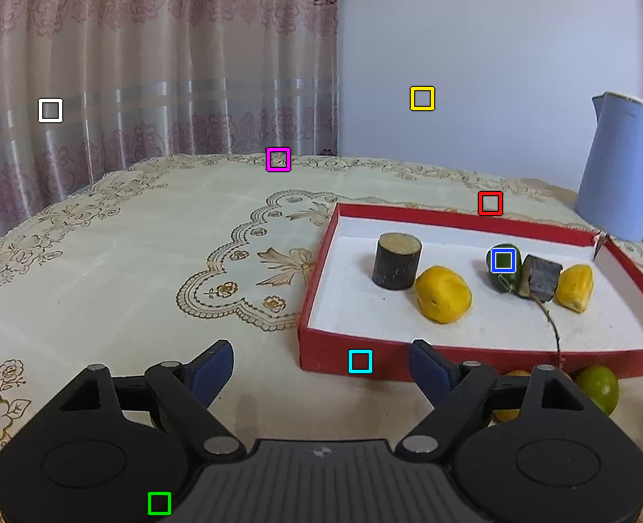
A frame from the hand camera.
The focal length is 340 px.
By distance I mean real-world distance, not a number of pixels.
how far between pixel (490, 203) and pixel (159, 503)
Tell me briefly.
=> Looks like 51.9 centimeters.
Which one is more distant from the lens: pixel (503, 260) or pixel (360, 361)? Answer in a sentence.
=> Pixel (503, 260) is the more distant one.
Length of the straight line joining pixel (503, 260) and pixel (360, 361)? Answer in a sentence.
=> My estimate is 16.4 centimeters.
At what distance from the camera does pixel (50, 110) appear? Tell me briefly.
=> 53.2 centimeters or so.
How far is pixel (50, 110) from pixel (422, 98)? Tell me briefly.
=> Close to 120.4 centimeters.
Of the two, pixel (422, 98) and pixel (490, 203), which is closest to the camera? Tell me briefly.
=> pixel (490, 203)
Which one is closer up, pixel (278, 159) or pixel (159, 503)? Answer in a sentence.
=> Pixel (159, 503) is closest.
